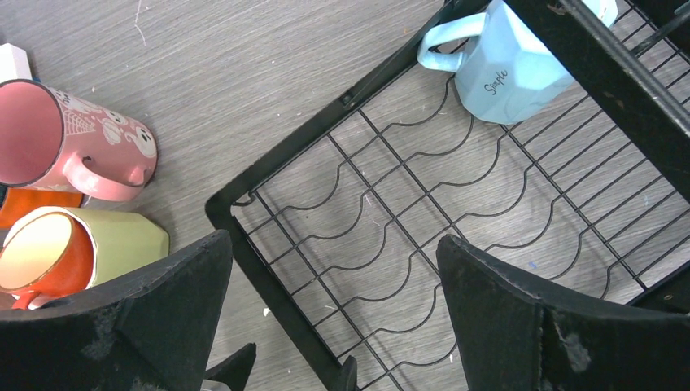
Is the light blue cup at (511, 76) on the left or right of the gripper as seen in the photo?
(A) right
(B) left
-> (A) right
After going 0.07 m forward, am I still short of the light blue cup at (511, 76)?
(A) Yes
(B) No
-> (A) Yes
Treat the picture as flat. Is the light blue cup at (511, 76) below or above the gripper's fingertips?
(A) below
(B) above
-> (B) above
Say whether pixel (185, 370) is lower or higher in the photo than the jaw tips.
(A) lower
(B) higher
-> (A) lower
